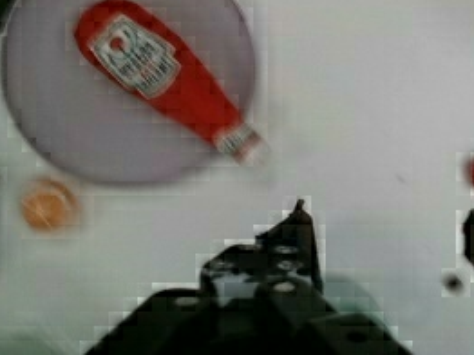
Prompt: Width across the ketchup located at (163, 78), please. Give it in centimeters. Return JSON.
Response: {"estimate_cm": 6.4}

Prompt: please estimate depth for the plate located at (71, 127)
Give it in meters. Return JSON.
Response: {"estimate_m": 0.567}

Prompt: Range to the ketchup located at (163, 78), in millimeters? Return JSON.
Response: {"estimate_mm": 542}

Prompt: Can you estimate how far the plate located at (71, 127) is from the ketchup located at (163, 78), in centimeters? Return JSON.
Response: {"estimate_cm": 11.2}

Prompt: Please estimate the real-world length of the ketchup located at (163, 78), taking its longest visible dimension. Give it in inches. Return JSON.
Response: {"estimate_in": 8.7}

